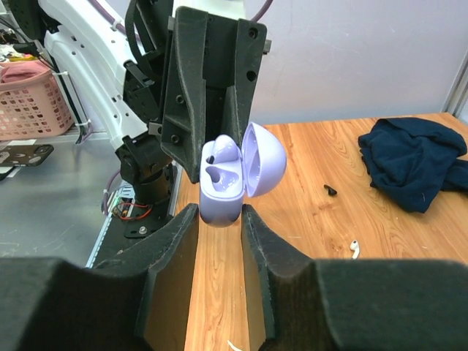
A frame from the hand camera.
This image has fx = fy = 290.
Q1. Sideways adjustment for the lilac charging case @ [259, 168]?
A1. 18 millimeters to the right

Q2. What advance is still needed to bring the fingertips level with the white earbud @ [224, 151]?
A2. 15 millimeters

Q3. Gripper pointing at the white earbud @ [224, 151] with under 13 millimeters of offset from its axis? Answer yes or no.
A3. no

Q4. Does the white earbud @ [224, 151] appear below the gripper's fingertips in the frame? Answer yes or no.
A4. no

